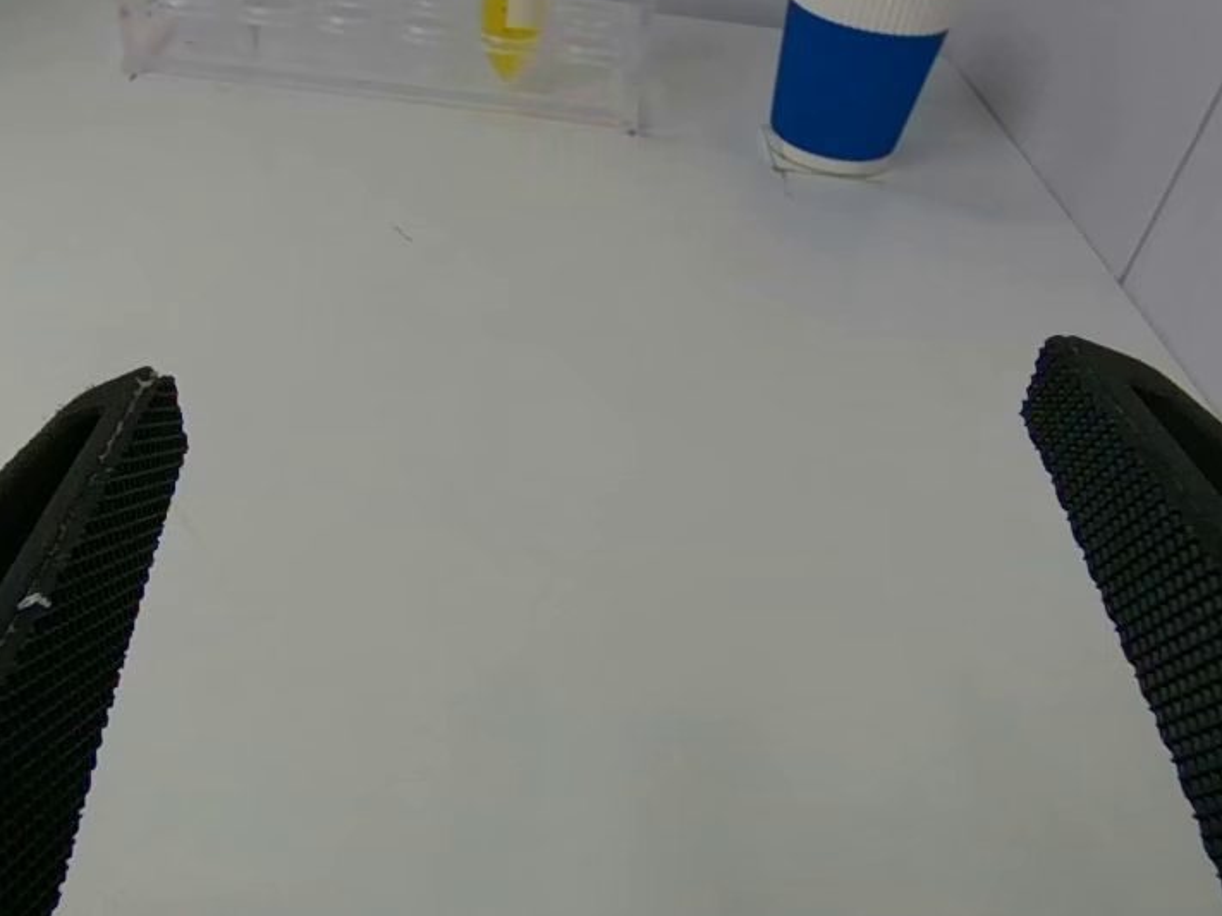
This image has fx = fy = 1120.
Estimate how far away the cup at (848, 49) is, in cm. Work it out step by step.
Real size ≈ 6.3 cm
Edges: (782, 40), (932, 62)
Size in pixels = √((932 - 782)² + (62 - 40)²) = 152 px
Depth = focal length · real size / size in pixels = 1120 · 6.3 / 152 = 46.4 cm
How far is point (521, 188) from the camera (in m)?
0.46
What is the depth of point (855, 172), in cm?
50.7
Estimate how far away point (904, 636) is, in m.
0.29
